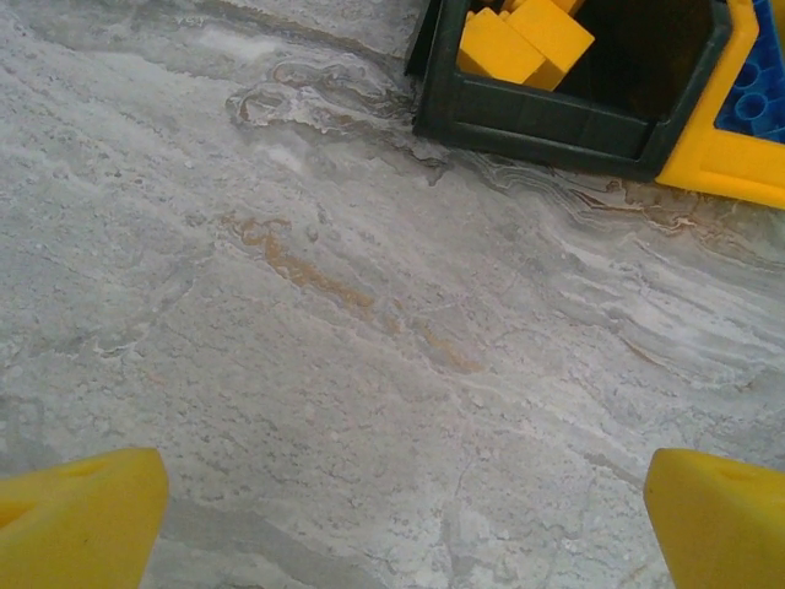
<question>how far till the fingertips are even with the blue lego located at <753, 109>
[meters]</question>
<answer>About 0.220 m.</answer>
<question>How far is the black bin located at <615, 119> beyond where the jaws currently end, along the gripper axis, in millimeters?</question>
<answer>About 155 mm.</answer>
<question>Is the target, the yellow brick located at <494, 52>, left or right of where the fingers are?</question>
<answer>Right.</answer>
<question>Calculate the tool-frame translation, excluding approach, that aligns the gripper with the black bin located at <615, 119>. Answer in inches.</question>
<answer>Right 3.6 in, up 2.0 in.</answer>
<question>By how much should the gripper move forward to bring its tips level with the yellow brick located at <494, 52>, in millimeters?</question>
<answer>About 177 mm.</answer>
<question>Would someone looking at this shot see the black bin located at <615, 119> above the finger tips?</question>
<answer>Yes.</answer>
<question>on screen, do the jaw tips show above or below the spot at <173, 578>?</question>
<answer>Above.</answer>
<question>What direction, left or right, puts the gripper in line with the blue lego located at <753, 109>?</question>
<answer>Right.</answer>
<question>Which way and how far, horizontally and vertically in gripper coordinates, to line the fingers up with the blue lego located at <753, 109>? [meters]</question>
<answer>Right 0.196 m, up 0.050 m.</answer>
